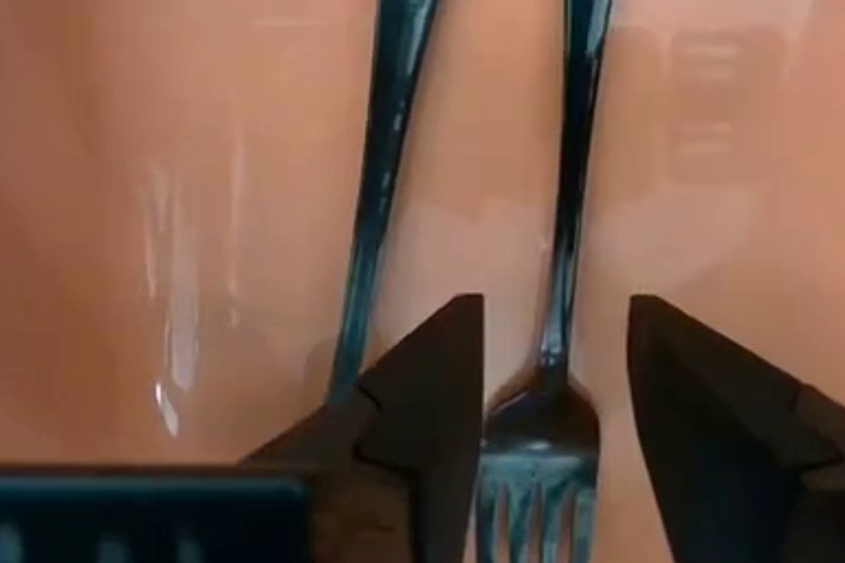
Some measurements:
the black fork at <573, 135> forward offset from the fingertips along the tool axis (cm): 2.3
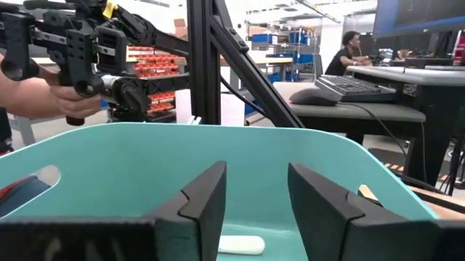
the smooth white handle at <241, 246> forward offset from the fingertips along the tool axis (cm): 7.7
